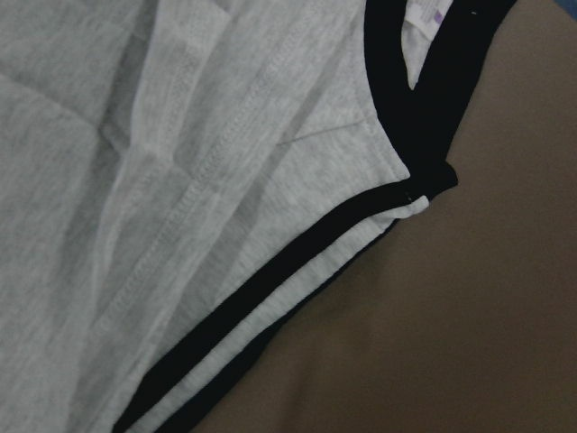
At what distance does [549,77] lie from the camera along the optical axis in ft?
0.75

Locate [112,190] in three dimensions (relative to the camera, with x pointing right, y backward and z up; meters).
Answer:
(-0.069, -0.162, 0.009)

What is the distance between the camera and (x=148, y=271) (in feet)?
0.54

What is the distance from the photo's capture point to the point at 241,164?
0.580ft

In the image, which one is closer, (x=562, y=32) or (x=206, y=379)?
(x=206, y=379)

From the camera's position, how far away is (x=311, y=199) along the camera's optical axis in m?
0.19

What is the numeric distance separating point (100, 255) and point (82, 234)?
0.01 metres

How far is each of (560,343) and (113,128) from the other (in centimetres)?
25.1

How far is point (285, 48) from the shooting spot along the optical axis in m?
0.18

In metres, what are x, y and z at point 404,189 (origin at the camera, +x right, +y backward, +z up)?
(0.055, -0.199, 0.012)

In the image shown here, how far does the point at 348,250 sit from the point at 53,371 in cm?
12.7

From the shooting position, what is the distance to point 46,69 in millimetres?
156

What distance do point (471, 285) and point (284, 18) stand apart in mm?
157

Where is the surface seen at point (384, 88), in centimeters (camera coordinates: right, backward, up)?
(4.5, -19.7, 6.0)

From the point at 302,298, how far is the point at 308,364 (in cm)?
3.0

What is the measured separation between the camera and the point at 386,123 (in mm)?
197

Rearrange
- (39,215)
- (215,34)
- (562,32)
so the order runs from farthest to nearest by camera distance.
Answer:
(562,32) > (215,34) > (39,215)

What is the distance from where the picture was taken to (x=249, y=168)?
0.18m

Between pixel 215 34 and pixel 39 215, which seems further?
pixel 215 34

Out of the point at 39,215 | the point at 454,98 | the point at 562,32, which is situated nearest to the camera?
the point at 39,215

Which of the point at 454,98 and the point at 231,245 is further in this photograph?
the point at 454,98

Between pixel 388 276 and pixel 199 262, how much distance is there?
0.09 meters

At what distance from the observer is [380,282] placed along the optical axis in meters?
0.20
